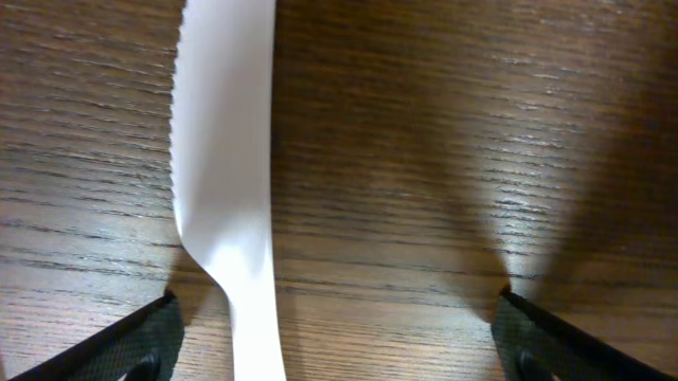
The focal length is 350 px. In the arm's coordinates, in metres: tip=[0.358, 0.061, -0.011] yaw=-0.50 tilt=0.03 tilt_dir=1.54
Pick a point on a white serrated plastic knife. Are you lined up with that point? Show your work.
White serrated plastic knife: pixel (219, 149)
Where the gripper would land: (336, 308)
Gap right in the image ~ -0.026 m
Gap up in the image ~ 0.047 m
Image right, in the arm's axes = (cos(yaw), sin(yaw)) = (cos(-0.50), sin(-0.50)) = (0.878, -0.479)
Image up, in the arm's axes = (-sin(yaw), cos(yaw)) = (0.479, 0.878)
Move = gap right * image right + gap up * image up = -0.026 * (0.878, -0.479) + 0.047 * (0.479, 0.878) = (0.000, 0.054) m
New position = tip + move = (0.358, 0.061) + (0.000, 0.054) = (0.358, 0.115) m
Length of the move = sqrt(0.000**2 + 0.054**2) = 0.054 m
Lined up (within 0.02 m)? 0.054 >= 0.02, so no
